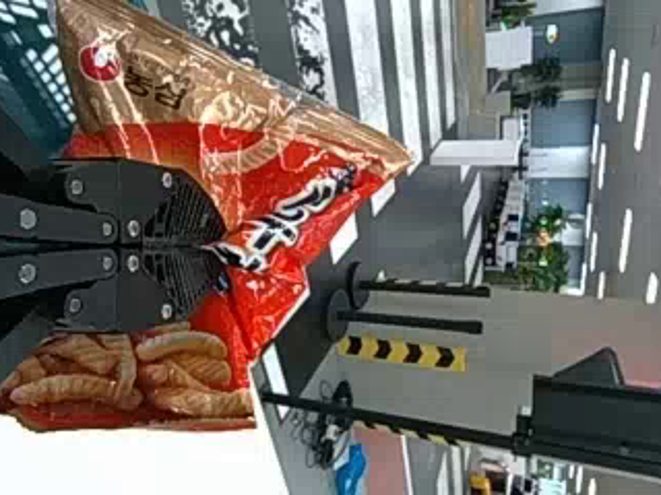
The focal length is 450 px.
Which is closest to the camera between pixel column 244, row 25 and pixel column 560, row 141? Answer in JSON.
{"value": "pixel column 244, row 25"}

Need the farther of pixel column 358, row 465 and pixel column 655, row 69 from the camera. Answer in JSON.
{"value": "pixel column 655, row 69"}

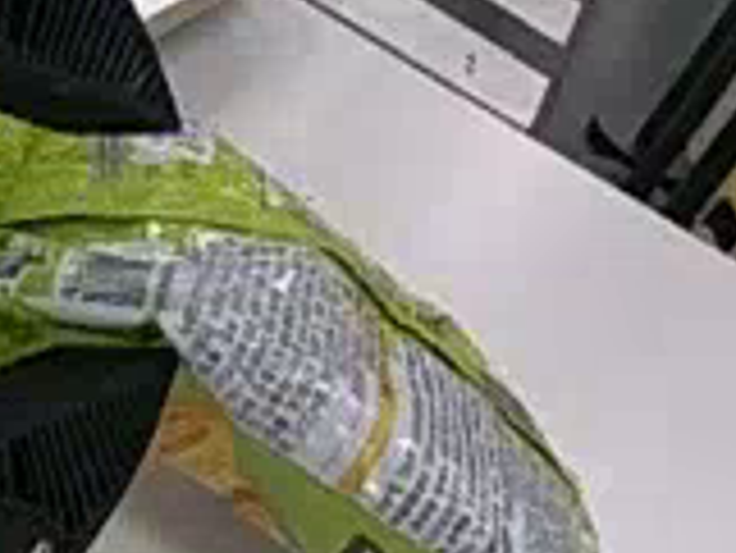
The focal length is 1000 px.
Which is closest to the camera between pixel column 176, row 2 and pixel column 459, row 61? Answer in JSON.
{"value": "pixel column 176, row 2"}

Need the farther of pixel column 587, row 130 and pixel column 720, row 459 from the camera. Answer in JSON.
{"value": "pixel column 587, row 130"}

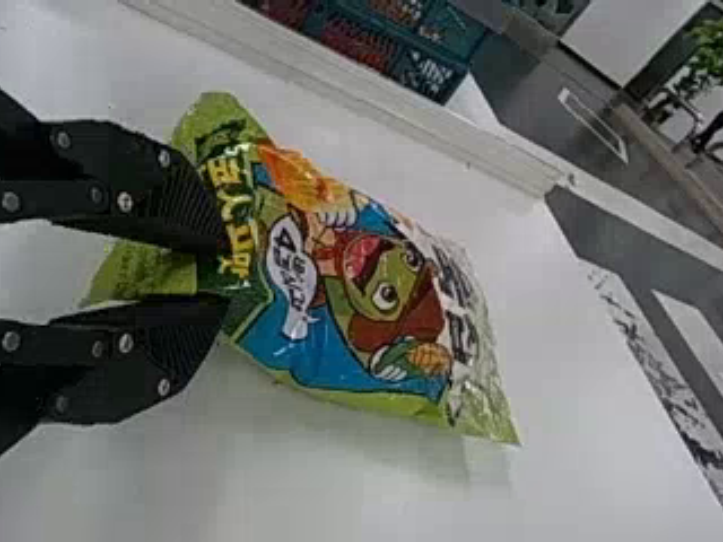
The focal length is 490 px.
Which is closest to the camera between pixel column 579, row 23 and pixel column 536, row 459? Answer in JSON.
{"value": "pixel column 536, row 459"}

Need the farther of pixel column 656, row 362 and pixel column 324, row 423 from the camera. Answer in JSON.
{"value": "pixel column 656, row 362"}

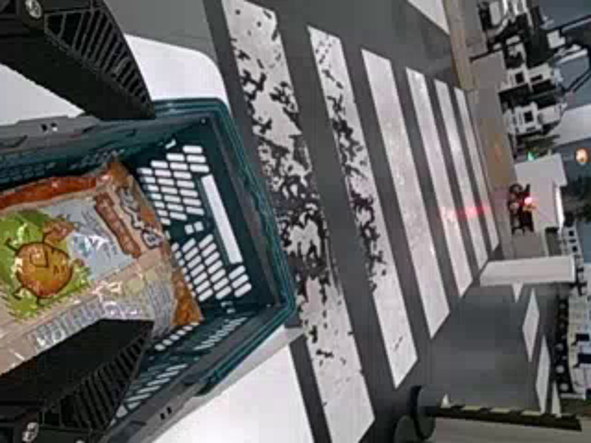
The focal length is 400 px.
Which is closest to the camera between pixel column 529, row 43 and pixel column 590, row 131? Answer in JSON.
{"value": "pixel column 529, row 43"}

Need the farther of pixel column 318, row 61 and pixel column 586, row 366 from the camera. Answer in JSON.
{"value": "pixel column 586, row 366"}

